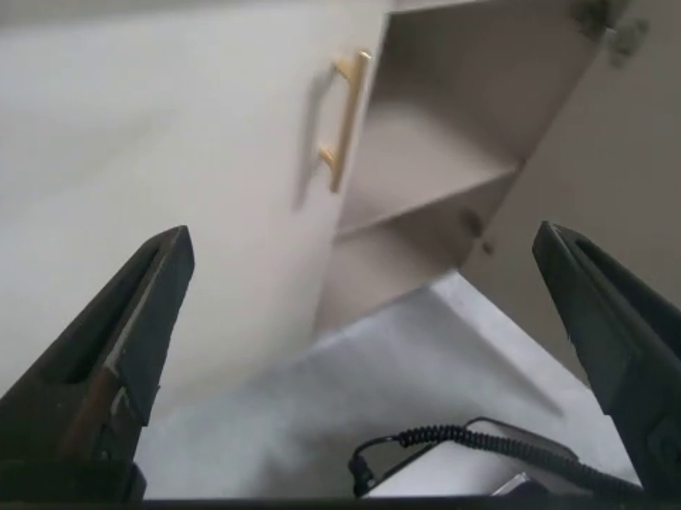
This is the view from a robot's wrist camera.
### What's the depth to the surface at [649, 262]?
roughly 649 millimetres

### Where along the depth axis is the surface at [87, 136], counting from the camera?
roughly 270 millimetres

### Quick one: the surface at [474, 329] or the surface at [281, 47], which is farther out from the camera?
the surface at [474, 329]

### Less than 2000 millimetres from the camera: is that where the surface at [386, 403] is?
yes

